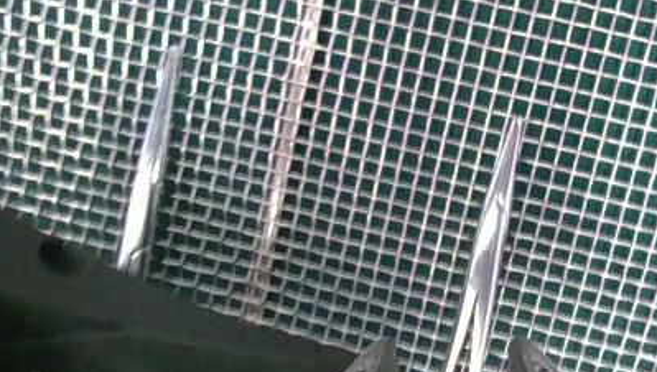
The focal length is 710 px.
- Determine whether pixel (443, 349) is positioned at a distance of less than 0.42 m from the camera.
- yes
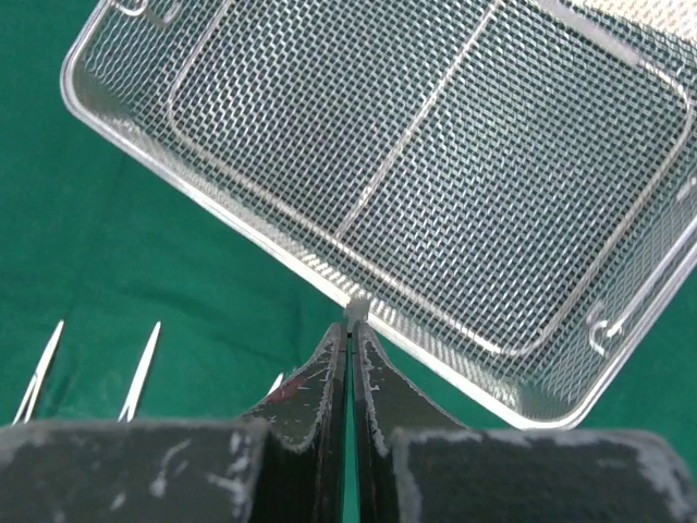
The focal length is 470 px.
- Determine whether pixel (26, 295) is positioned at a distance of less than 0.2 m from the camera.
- no
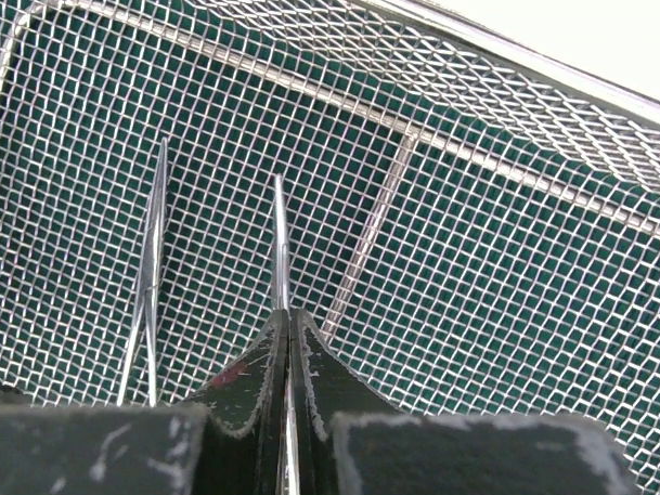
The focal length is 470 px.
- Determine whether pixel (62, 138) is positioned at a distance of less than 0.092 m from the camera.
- no
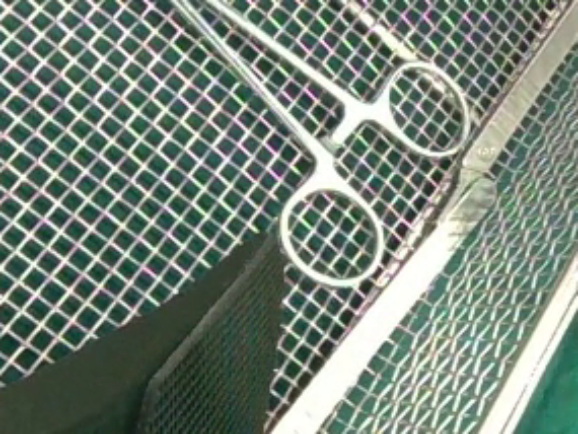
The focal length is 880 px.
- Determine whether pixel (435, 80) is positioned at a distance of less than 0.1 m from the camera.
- no
